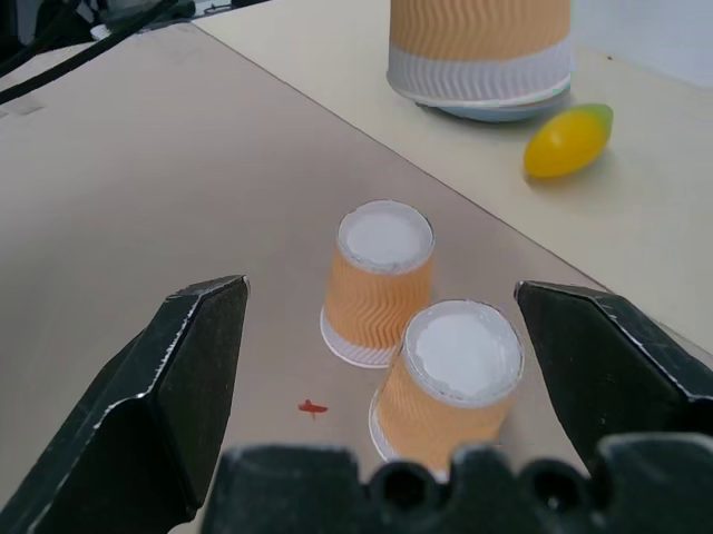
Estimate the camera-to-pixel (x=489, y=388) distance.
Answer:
18 cm
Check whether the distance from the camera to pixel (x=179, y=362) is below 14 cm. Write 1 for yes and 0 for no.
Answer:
1
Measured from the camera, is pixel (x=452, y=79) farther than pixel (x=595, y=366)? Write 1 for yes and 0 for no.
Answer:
1
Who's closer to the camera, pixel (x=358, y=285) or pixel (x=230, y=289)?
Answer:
pixel (x=230, y=289)
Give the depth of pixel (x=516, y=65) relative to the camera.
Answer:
17 cm
